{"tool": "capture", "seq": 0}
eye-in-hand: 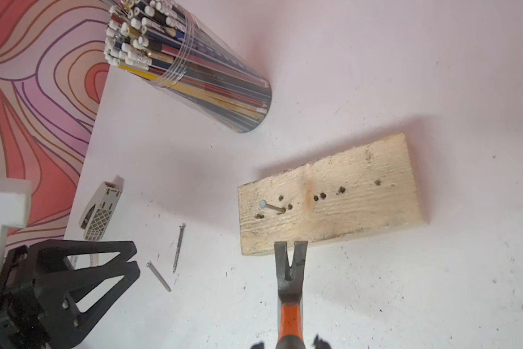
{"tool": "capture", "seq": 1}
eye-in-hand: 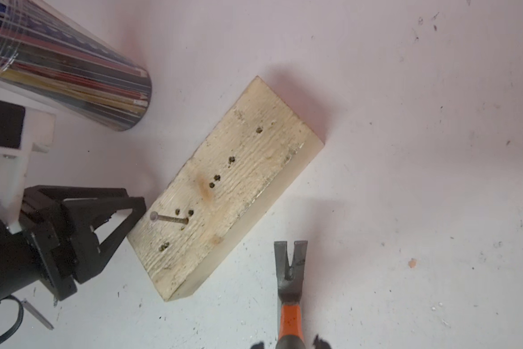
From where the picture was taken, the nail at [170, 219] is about 29.3cm away.
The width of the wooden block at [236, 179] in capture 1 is 8.8cm.
